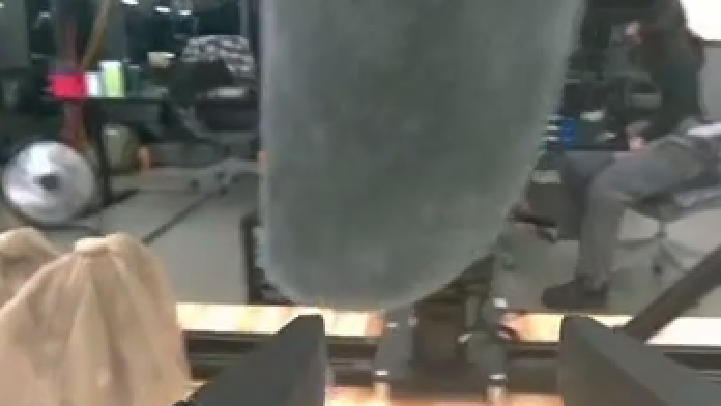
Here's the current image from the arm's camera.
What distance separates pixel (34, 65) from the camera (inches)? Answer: 177.0 in
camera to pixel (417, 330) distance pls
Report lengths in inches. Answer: 25.6 in
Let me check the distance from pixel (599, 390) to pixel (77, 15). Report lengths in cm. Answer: 488.7 cm
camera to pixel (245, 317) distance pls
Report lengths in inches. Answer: 31.4 in
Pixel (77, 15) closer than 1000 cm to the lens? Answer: yes
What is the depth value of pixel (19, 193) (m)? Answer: 3.995 m
